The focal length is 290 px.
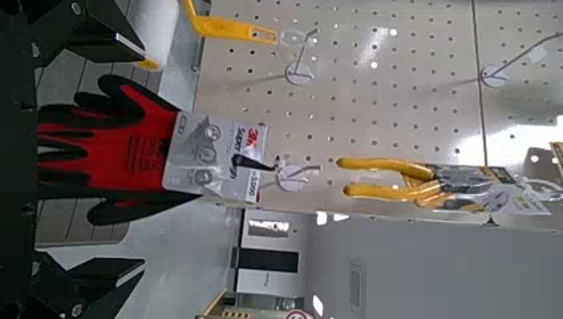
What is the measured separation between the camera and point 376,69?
1.332 feet

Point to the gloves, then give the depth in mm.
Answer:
(100, 150), 251 mm

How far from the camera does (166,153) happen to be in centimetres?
26.3

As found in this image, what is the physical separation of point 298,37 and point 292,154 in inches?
6.84

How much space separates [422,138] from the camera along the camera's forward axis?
387 mm

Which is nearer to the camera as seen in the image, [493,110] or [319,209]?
[319,209]

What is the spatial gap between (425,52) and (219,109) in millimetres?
308

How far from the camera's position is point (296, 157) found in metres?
0.370

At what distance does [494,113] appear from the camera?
15.79 inches

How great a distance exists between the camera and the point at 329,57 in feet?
1.333

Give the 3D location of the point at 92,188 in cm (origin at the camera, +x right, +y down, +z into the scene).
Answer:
(-16.1, 2.3, 24.1)

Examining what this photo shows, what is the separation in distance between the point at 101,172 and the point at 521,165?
49.9 centimetres

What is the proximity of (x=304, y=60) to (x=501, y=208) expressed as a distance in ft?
0.951

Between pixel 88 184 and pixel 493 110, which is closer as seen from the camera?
pixel 88 184

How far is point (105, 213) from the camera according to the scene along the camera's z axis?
0.252 m

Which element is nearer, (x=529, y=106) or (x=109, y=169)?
(x=109, y=169)

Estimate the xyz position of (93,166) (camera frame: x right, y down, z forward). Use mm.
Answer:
(-164, 5, 247)

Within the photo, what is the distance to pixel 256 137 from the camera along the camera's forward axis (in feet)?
0.917
